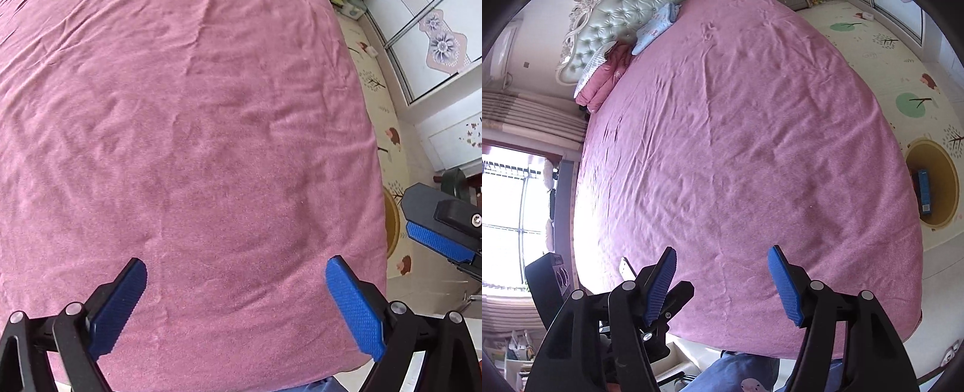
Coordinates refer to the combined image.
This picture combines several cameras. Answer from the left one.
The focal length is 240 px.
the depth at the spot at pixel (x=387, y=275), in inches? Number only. 38.5
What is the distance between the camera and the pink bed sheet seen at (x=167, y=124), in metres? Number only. 0.305
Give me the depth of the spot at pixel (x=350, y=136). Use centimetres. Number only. 39.2
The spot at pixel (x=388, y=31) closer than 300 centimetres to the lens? yes
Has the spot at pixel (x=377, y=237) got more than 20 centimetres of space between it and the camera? yes
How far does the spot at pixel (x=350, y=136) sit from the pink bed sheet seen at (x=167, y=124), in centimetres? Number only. 31.8
